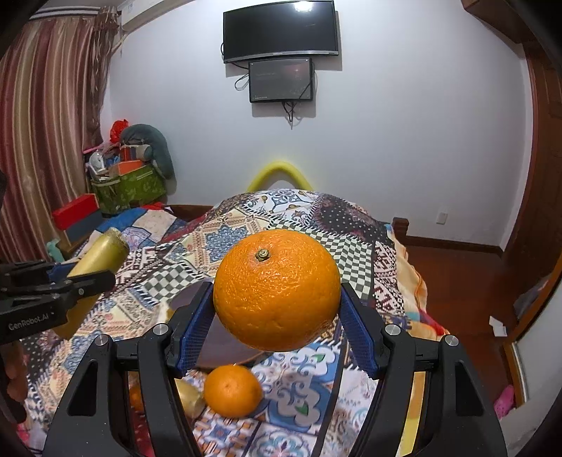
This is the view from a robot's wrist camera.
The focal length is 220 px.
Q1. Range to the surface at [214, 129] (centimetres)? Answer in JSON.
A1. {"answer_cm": 138.8}

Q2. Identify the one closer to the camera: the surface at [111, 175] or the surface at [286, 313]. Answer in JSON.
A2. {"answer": "surface at [286, 313]"}

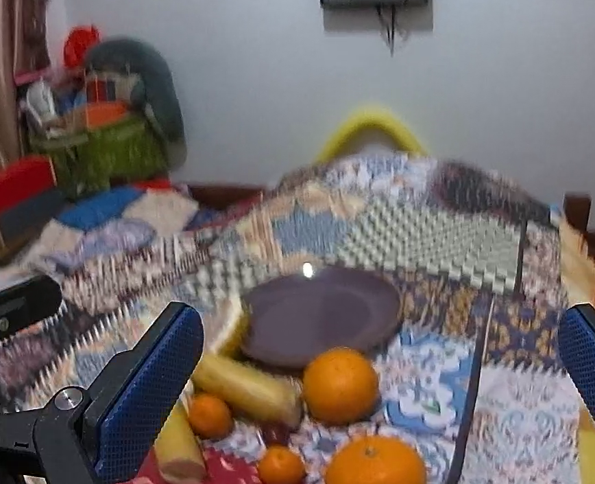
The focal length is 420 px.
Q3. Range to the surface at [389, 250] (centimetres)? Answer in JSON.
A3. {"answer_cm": 61.0}

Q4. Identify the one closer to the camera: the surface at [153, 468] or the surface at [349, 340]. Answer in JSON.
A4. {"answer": "surface at [153, 468]"}

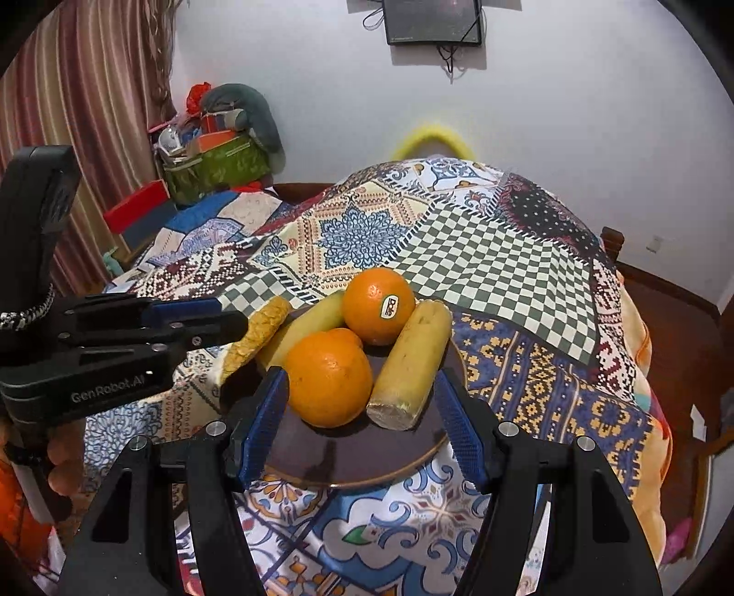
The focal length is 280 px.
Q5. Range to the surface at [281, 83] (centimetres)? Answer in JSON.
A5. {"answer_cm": 115.6}

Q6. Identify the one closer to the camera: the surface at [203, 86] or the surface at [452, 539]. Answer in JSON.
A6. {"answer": "surface at [452, 539]"}

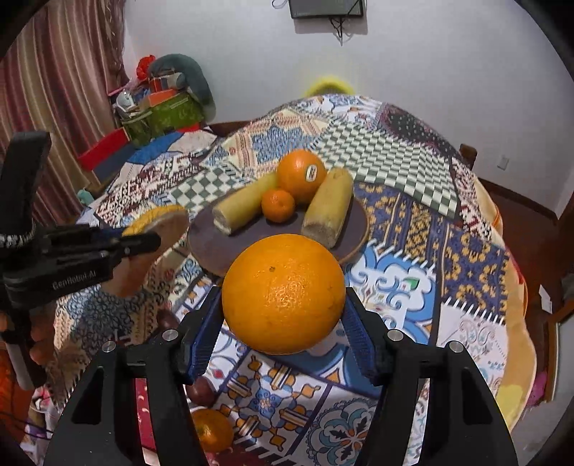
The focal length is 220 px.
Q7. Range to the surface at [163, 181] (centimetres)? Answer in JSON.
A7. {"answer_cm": 33.1}

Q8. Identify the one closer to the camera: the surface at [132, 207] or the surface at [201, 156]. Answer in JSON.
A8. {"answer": "surface at [132, 207]"}

